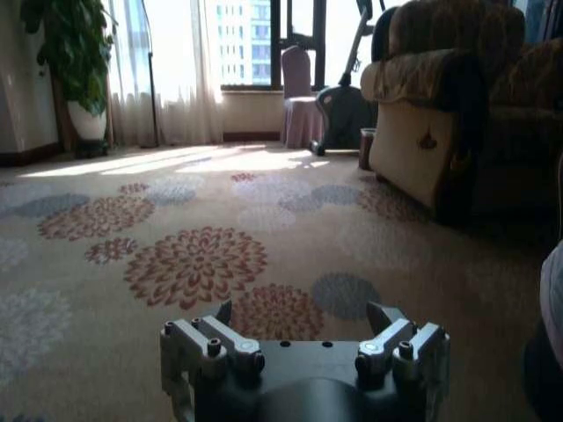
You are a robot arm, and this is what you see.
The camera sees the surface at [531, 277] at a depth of 3.7 feet.
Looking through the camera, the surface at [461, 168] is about 4.8 feet away.
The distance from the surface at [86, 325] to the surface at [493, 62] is 8.4 feet.
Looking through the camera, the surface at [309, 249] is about 4.3 feet away.
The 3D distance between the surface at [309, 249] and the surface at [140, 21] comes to 10.3 feet.
